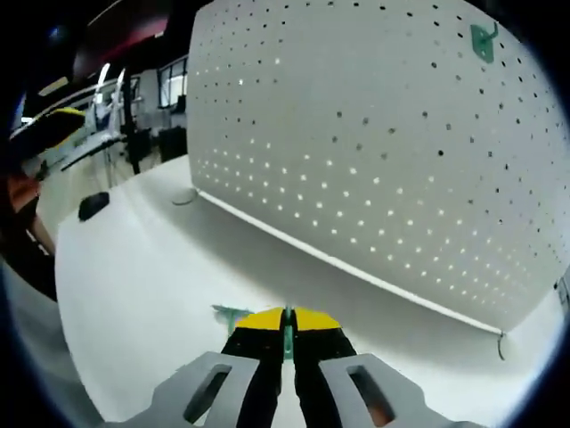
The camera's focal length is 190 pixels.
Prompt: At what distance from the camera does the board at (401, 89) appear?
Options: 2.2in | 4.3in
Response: 4.3in

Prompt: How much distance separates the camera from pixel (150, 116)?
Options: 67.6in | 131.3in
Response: 131.3in

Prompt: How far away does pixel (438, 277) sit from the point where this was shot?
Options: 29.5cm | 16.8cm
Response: 16.8cm

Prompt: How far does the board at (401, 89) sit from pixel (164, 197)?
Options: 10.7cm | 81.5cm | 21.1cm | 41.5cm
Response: 41.5cm

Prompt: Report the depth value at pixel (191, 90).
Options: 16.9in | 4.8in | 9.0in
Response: 9.0in

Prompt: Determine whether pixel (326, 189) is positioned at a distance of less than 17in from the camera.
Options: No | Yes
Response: Yes

